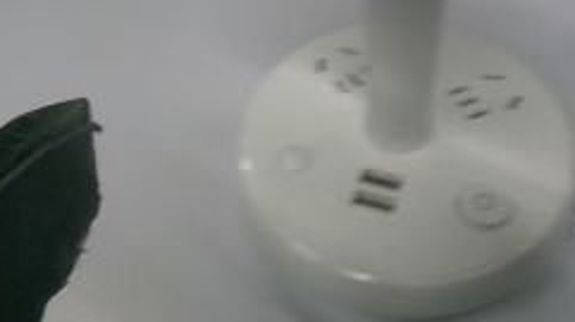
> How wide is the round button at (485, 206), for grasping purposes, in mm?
15
